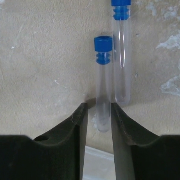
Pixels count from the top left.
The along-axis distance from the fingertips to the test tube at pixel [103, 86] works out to 10mm.
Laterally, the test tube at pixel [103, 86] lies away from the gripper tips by 4mm to the right.
